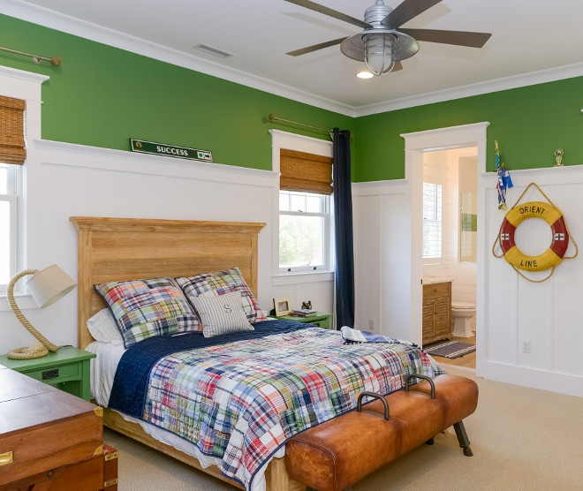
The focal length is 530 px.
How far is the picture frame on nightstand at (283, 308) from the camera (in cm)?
481.6
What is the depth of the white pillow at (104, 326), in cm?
355.1
